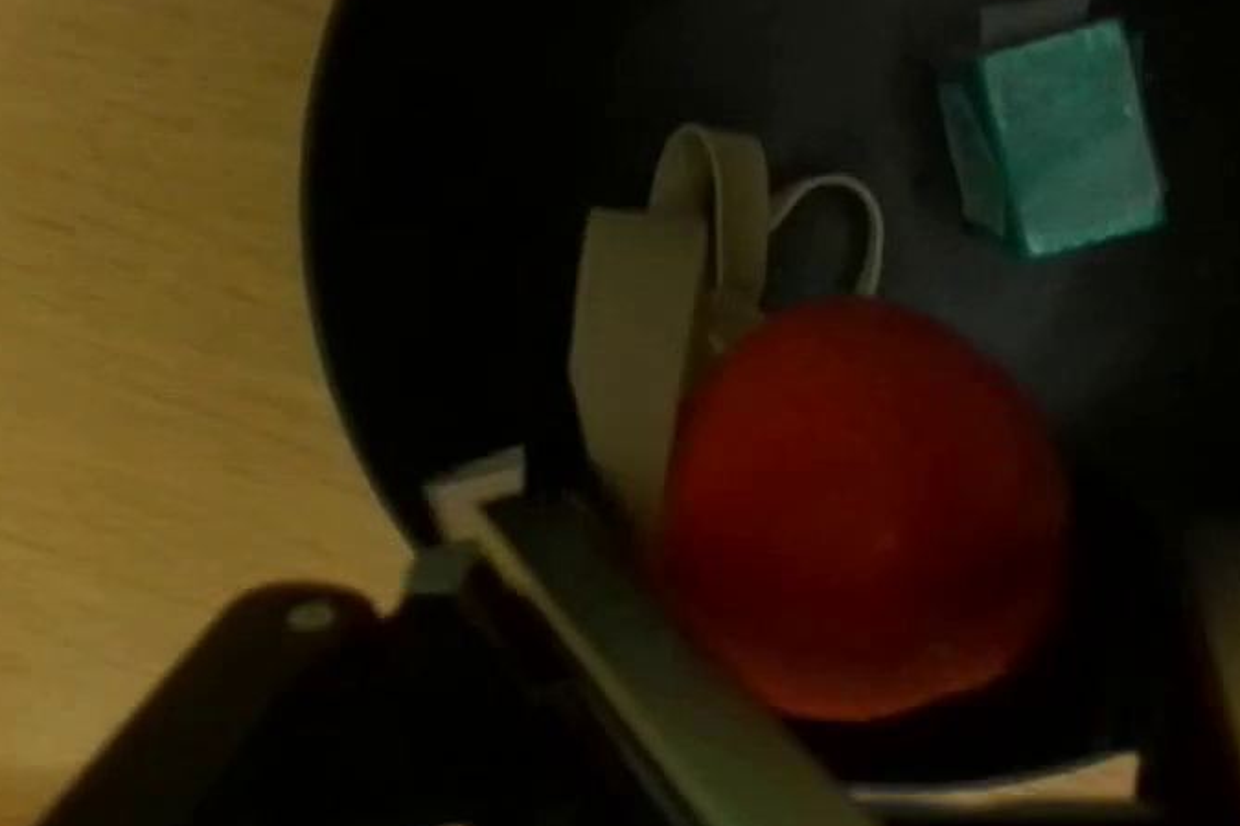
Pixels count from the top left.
I'm about to grab the green block. How wide is it in centimeters? Roughly is fine. Just the number.

3

